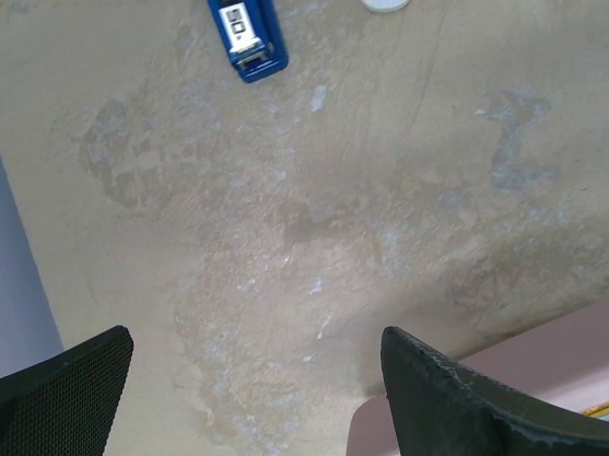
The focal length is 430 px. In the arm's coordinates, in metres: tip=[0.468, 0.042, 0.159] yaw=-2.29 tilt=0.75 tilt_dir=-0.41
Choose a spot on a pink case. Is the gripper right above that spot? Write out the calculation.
Pink case: at (565, 361)
Spot straight below the gripper: (321, 277)
Error right in the image ≈ 0.122 m
Error up in the image ≈ -0.022 m
Image right, in the arm's axes = (cos(yaw), sin(yaw)) = (cos(-2.29), sin(-2.29)) = (-0.659, -0.752)
Image up, in the arm's axes = (-sin(yaw), cos(yaw)) = (0.752, -0.659)
Move = error right · image right + error up · image up = 0.122 · (-0.659, -0.752) + (-0.022) · (0.752, -0.659) = (-0.097, -0.077) m
Target = tip + move = (0.468, 0.042) + (-0.097, -0.077) = (0.371, -0.035) m
Distance to move = √((-0.097)² + (-0.077)²) = 0.124 m
Lined up (within 0.02 m)? 0.124 ≥ 0.02, so no
